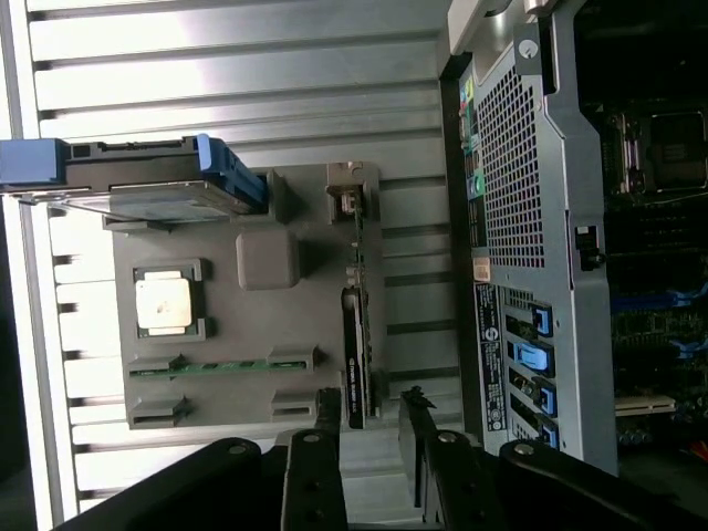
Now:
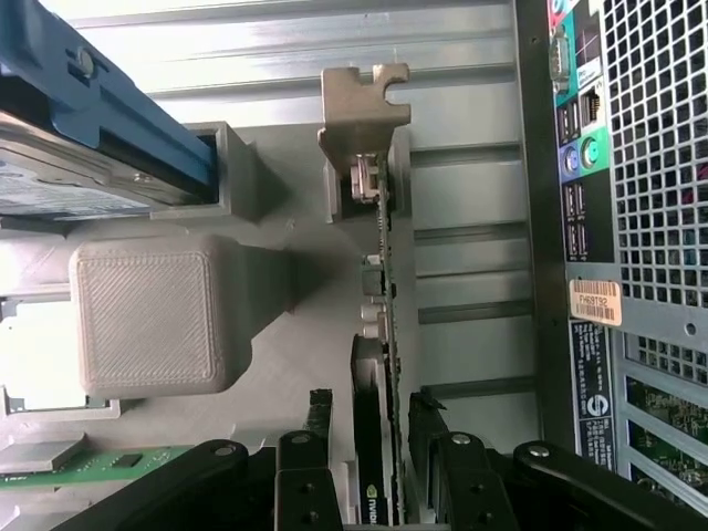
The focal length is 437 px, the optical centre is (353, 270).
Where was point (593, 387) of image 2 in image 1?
[488, 323]
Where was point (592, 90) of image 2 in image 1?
[477, 150]
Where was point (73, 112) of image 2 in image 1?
[230, 182]
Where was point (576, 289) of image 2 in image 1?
[475, 263]
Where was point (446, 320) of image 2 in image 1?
[401, 284]
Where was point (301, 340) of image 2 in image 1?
[312, 295]
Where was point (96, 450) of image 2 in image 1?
[188, 362]
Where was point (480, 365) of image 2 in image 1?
[423, 312]
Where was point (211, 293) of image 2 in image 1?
[289, 251]
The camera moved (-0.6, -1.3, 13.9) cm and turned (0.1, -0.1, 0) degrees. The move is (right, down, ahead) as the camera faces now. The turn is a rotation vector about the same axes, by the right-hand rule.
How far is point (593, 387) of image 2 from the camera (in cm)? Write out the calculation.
In image 1: (488, 323)
Lens distortion: small
With the camera's turn undone = (488, 323) rotated by (-0.1, 0.1, 0) degrees = (489, 324)
Parallax in x = 489 - 593 = -104 px
Pixels from centre = 489 - 353 = 136 px
Depth = (focal length * move right - pixels from centre * move ahead) / parallax = (437 * (-0.6) - 136 * 13.9) / (-104) = (-262.2 - 1890.4) / (-104) = -2152.6 / (-104) = 20.7 cm
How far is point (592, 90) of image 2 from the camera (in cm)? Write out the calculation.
In image 1: (477, 150)
Lens distortion: small
With the camera's turn undone = (477, 150) rotated by (-0.1, 0.1, 0) degrees = (478, 151)
Parallax in x = 478 - 592 = -114 px
Pixels from centre = 478 - 353 = 125 px
Depth = (focal length * move right - pixels from centre * move ahead) / parallax = (437 * (-0.6) - 125 * 13.9) / (-114) = (-262.2 - 1737.5) / (-114) = -1999.7 / (-114) = 17.5 cm
